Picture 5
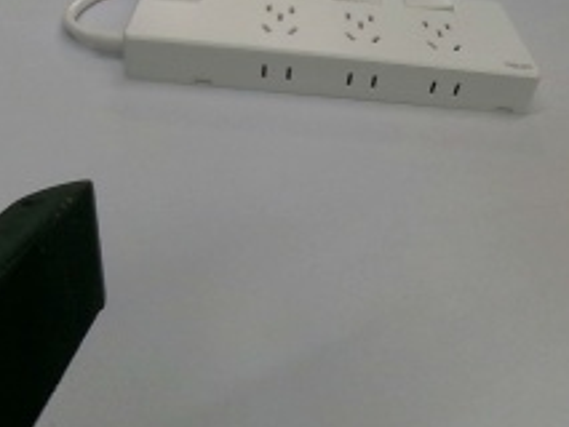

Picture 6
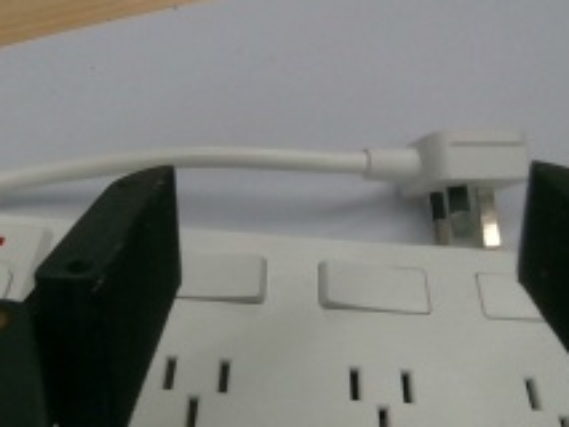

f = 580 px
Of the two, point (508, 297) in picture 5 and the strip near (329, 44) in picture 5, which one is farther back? strip near (329, 44) in picture 5
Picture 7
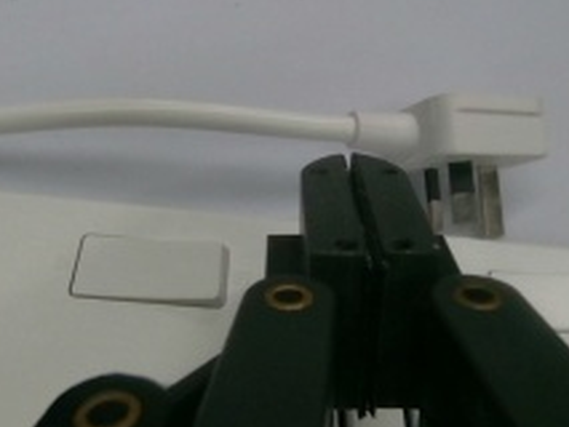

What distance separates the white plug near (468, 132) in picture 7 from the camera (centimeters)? 14.4
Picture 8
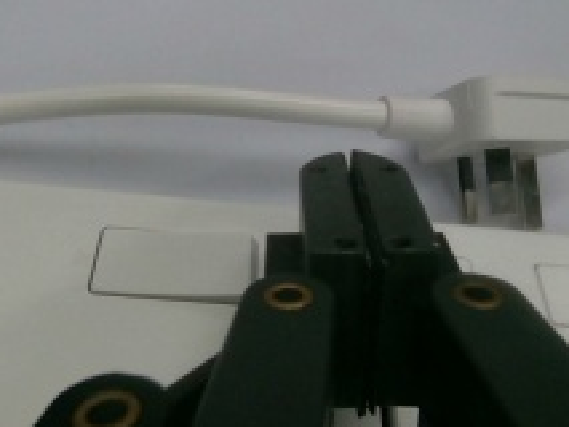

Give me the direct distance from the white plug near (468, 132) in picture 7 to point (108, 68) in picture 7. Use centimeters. 11.0
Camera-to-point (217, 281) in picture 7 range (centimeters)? 11.6
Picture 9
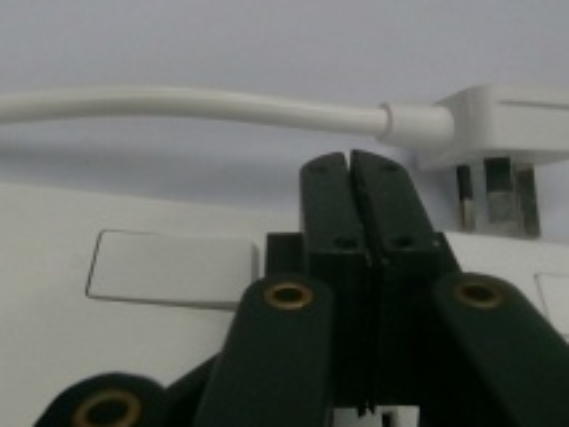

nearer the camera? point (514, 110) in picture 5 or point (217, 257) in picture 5 point (217, 257) in picture 5
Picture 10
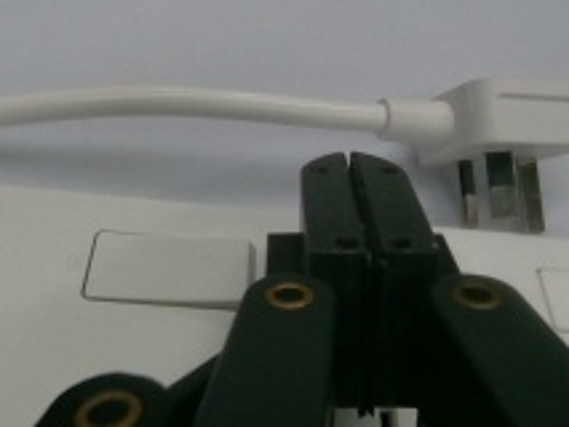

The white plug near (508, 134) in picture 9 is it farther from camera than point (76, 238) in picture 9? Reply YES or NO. YES.
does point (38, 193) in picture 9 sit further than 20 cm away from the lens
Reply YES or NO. NO.
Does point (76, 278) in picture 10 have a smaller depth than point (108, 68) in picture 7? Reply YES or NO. YES.
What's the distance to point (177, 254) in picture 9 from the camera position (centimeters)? 10.6
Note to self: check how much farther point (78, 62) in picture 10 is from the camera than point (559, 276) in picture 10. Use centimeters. 4.6
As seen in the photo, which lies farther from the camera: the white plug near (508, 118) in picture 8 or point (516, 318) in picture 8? white plug near (508, 118) in picture 8
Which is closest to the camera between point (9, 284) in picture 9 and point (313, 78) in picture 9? point (9, 284) in picture 9
